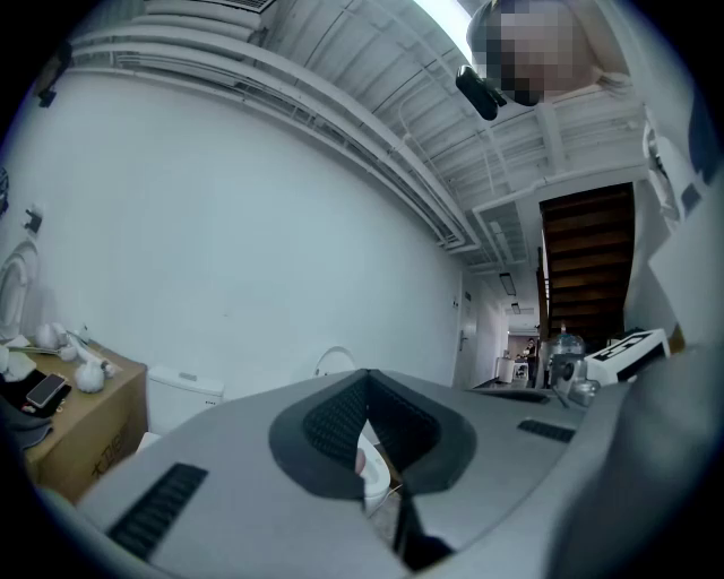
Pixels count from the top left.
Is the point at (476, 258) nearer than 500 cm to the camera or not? yes
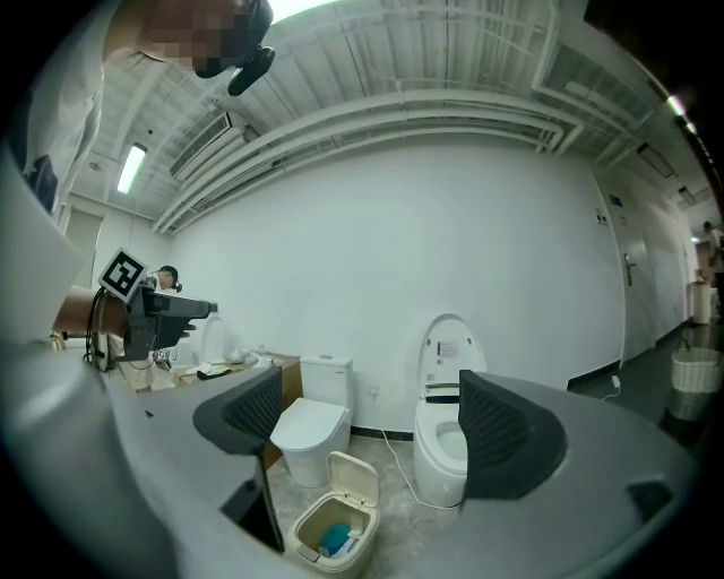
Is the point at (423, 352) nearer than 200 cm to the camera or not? yes
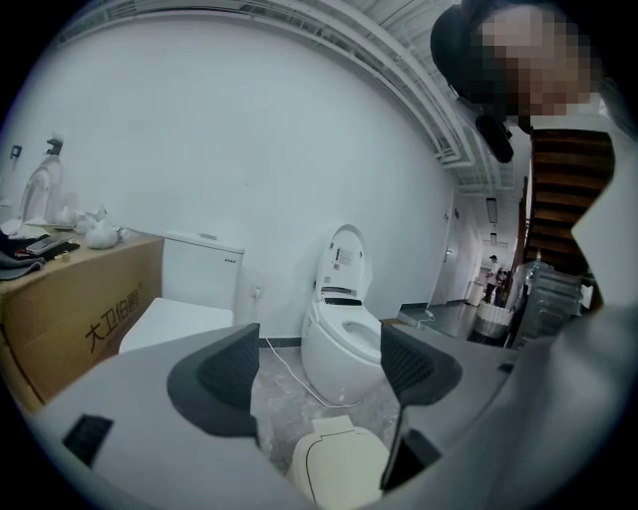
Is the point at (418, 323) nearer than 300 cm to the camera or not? yes
